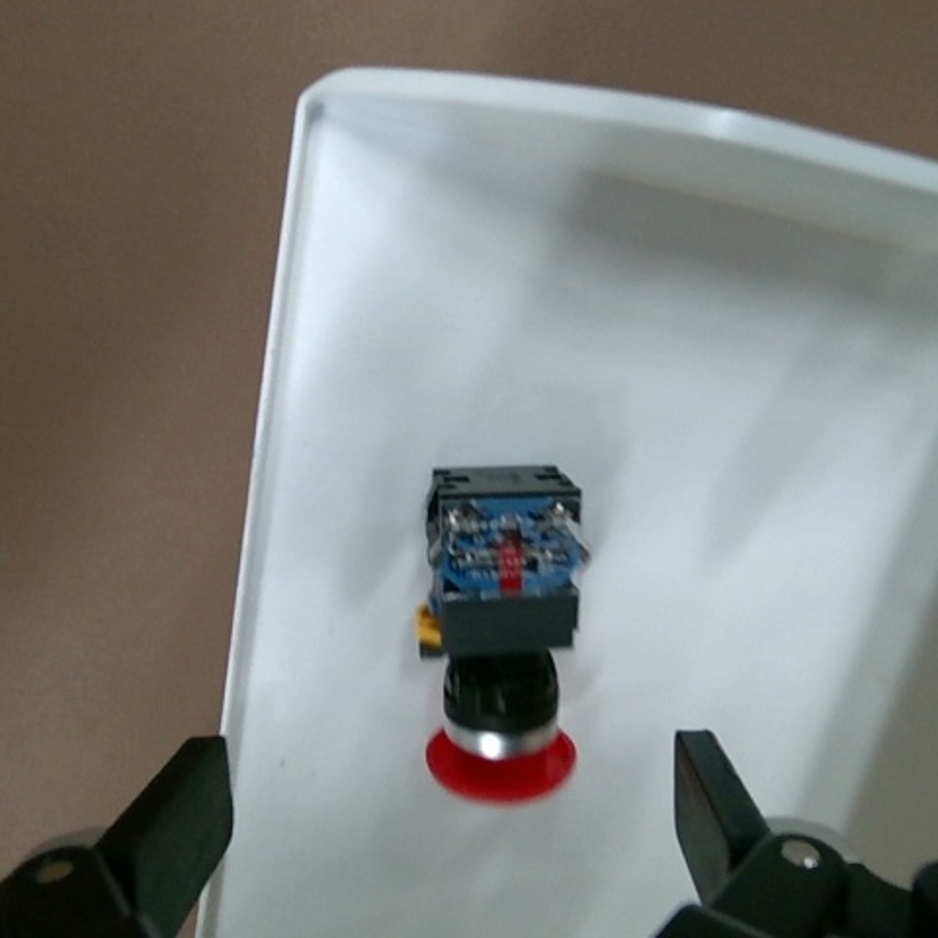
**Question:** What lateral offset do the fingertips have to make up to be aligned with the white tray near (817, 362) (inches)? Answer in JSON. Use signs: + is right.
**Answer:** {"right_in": 4.0}

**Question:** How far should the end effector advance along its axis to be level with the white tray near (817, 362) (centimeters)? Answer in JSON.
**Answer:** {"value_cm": 6.0}

